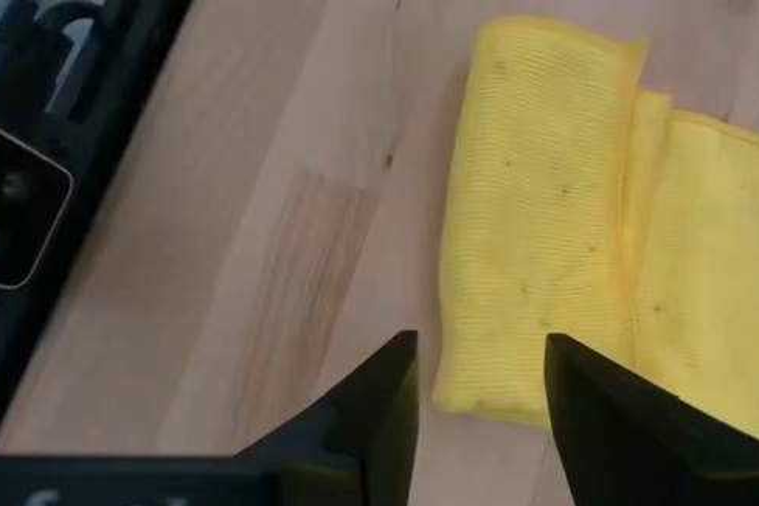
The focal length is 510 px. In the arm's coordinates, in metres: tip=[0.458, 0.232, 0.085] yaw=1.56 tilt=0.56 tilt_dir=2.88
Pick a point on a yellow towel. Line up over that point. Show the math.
Yellow towel: at (745, 289)
Going straight down, the gripper lands at: (427, 368)
Offset right in the image: about 0.150 m
Offset up in the image: about 0.038 m
Image right, in the arm's axes = (cos(yaw), sin(yaw)) = (cos(1.56), sin(1.56)) = (0.011, 1.000)
Image up, in the arm's axes = (-sin(yaw), cos(yaw)) = (-1.000, 0.011)
Move = offset right * image right + offset up * image up = 0.150 * (0.011, 1.000) + 0.038 * (-1.000, 0.011) = (-0.036, 0.150) m
Target = tip + move = (0.458, 0.232) + (-0.036, 0.150) = (0.422, 0.382) m
Distance to move = sqrt((-0.036)^2 + 0.150^2) = 0.154 m
Already lined up (within 0.02 m)? 0.154 >= 0.02, so no
